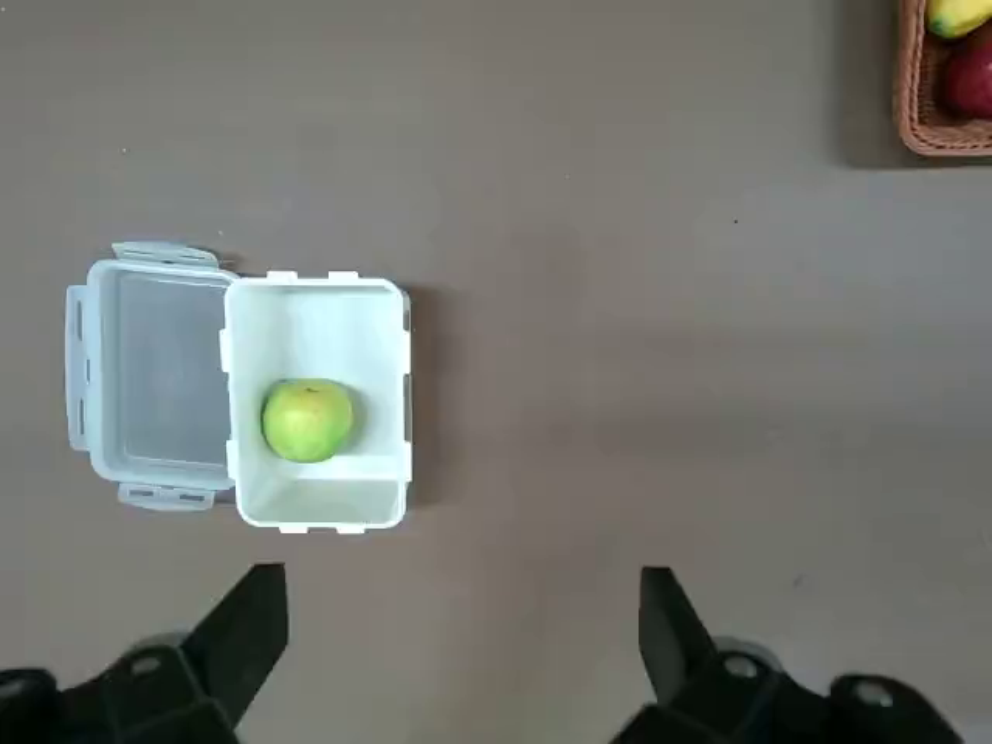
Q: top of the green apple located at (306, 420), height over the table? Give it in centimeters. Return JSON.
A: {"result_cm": 8.1}
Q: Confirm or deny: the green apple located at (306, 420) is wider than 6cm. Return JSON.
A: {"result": true}
